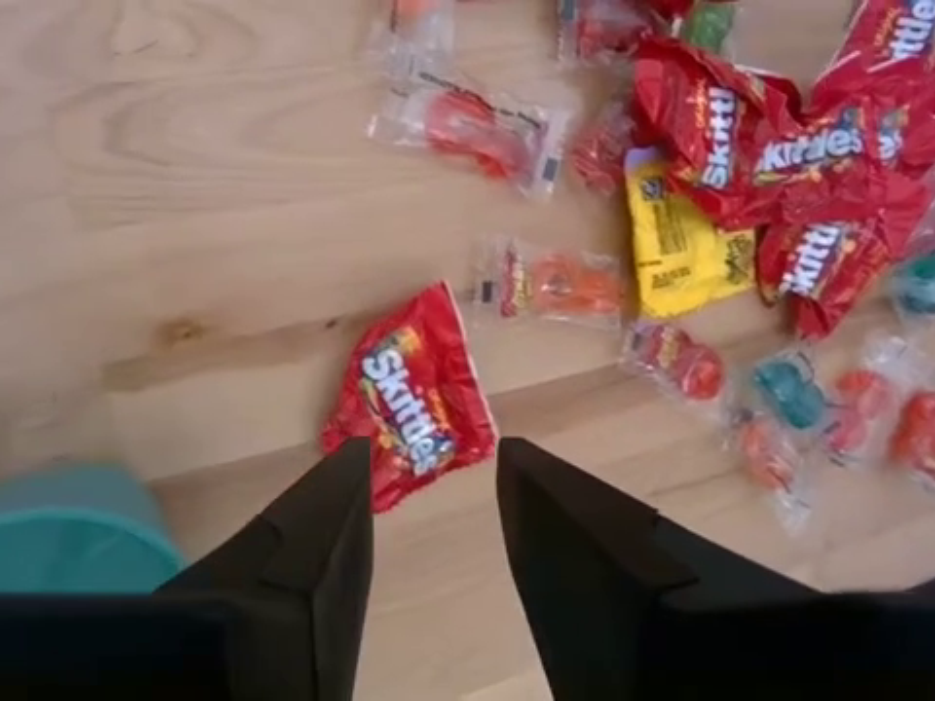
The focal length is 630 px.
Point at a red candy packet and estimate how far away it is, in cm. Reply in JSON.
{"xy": [411, 402], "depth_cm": 25.2}
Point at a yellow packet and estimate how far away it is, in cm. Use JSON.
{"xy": [692, 256], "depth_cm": 27.4}
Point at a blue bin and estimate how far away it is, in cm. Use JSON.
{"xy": [55, 534], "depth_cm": 23.6}
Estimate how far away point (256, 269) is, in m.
0.239
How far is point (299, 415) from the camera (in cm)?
25.4
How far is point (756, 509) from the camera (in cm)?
33.5
